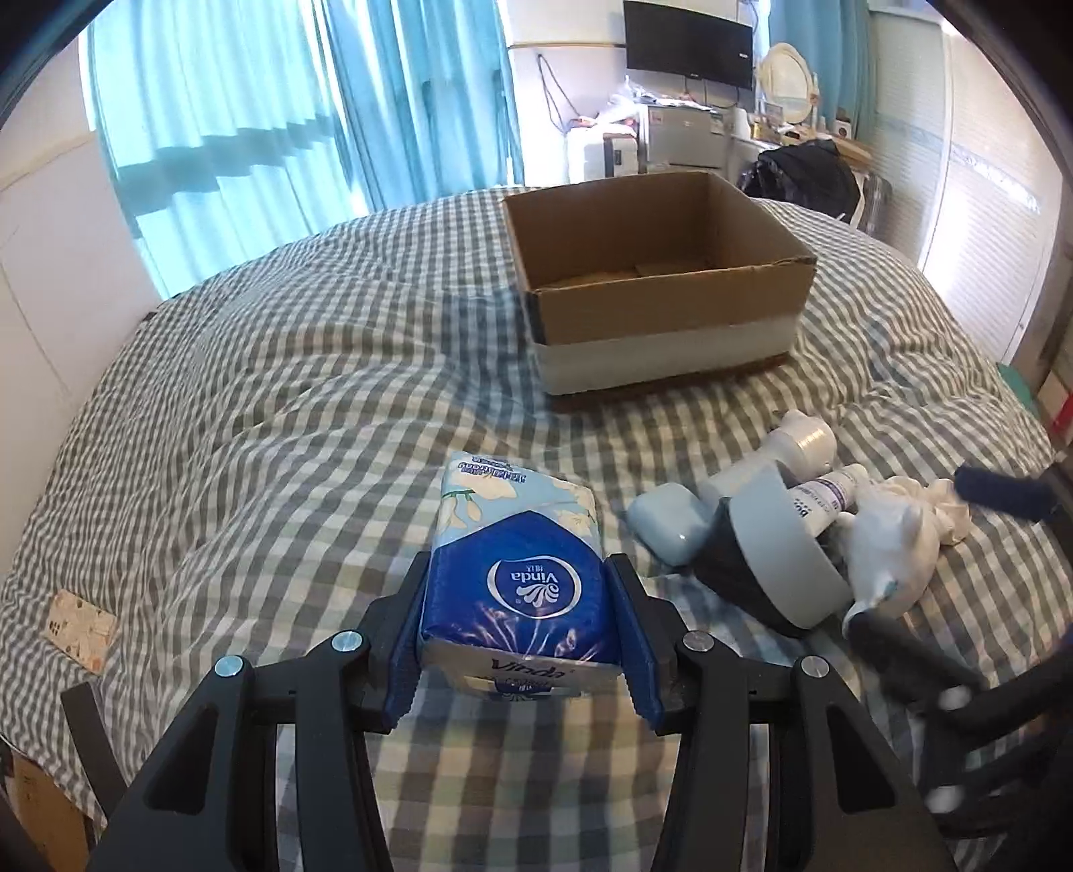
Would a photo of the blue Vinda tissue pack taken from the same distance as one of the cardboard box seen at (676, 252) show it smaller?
Yes.
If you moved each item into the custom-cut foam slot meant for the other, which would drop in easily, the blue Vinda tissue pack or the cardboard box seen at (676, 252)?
The blue Vinda tissue pack.
